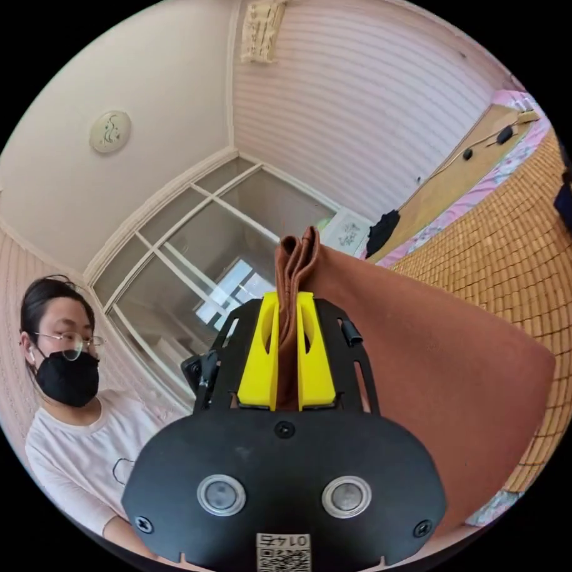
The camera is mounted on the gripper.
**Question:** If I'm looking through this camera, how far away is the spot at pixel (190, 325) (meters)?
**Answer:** 1.602

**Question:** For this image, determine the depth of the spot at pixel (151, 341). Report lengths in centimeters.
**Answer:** 142.5

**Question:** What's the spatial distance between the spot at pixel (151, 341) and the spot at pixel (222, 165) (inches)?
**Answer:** 94.4

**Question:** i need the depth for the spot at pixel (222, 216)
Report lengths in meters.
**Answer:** 1.885

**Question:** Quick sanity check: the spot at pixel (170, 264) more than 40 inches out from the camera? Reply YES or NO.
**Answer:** YES

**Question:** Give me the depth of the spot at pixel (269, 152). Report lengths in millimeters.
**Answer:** 1855

